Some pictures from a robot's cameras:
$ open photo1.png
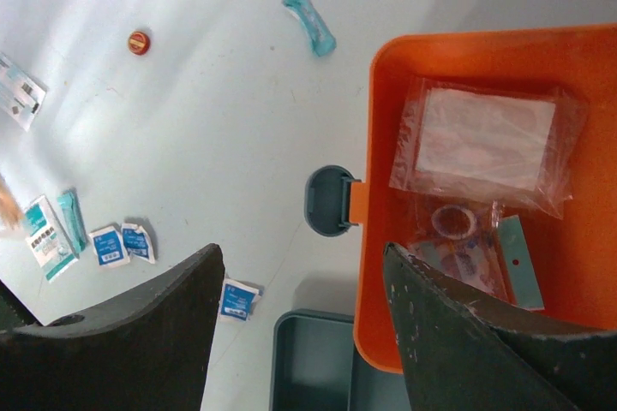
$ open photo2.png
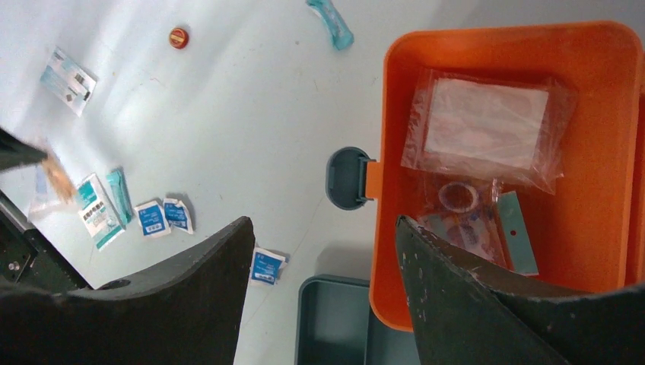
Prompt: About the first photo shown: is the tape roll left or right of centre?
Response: Right.

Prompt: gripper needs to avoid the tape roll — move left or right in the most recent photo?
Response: Left.

